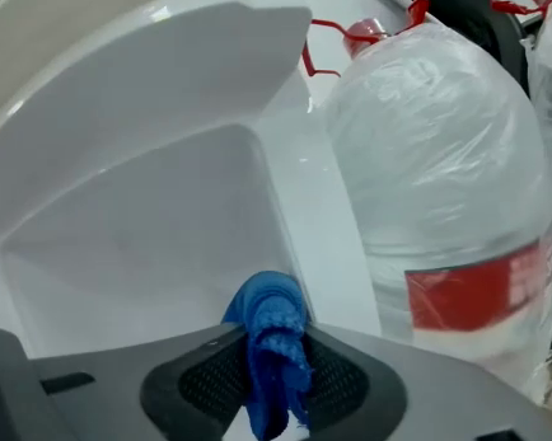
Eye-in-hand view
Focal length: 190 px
Camera-to-small blue cloth seen at (275, 369) range in millimeters? Roughly is fine. 81 mm
Estimate depth: the spot at (213, 281). Use millimeters. Roughly is fine. 242 mm
Identify whichever of the spot at (253, 374) and the spot at (149, 328) lies farther from the camera. The spot at (149, 328)
does the spot at (158, 291) exceed 410 mm in distance from the camera No
